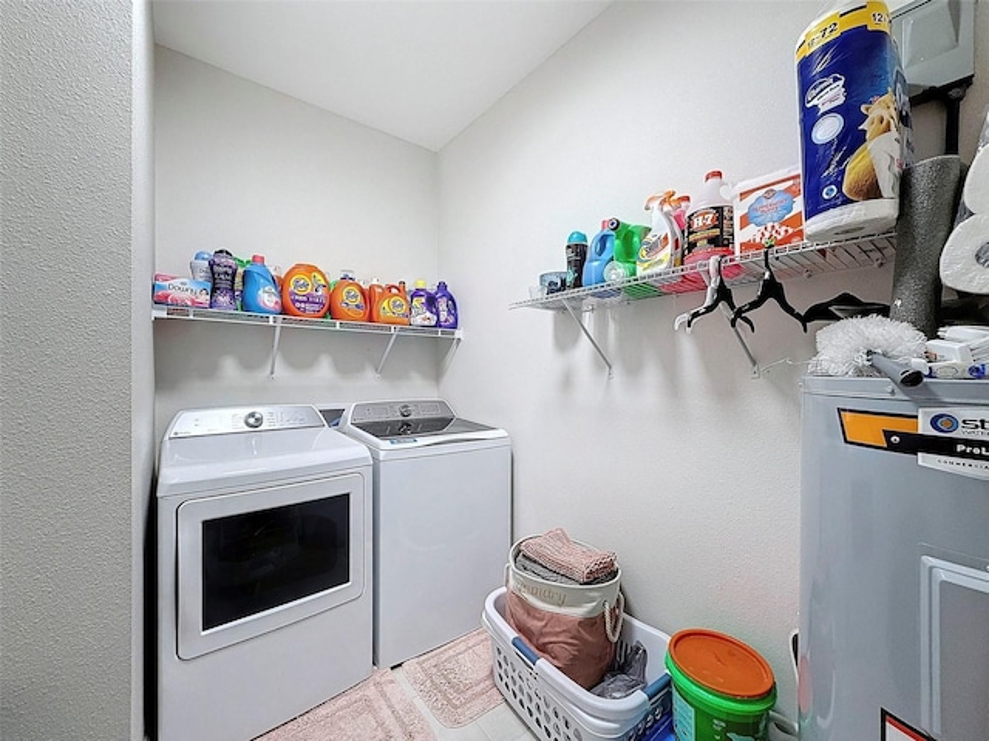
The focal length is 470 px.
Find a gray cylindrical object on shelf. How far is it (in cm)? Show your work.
Location: (924, 240)
Edge pixels: (912, 324), (935, 158)
Size in pixels = sqrt((935 - 912)**2 + (324 - 158)**2) = 168 px
True size ~ 35.9 cm
Depth = focal length * true size / size in pixels = 470 * 35.9 / 168 = 100.4 cm
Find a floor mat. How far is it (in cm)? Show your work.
Location: (456, 680)
Edge pixels: (431, 712), (490, 638)
Size in pixels = sqrt((490 - 431)**2 + (712 - 638)**2) = 95 px
True size ~ 36.8 cm
Depth = focal length * true size / size in pixels = 470 * 36.8 / 95 = 182.1 cm
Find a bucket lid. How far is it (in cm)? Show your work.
Location: (720, 663)
Edge pixels: (669, 639), (771, 686)
Size in pixels = sqrt((771 - 669)**2 + (686 - 639)**2) = 112 px
True size ~ 32.3 cm
Depth = focal length * true size / size in pixels = 470 * 32.3 / 112 = 135.5 cm
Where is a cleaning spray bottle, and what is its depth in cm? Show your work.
Location: (660, 236)
Edge pixels: (652, 272), (668, 190)
Size in pixels = sqrt((668 - 652)**2 + (272 - 190)**2) = 84 px
True size ~ 25.8 cm
Depth = focal length * true size / size in pixels = 470 * 25.8 / 84 = 144.4 cm
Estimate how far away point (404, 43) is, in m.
2.04
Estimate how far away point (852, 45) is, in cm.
99.4
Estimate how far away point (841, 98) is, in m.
1.01
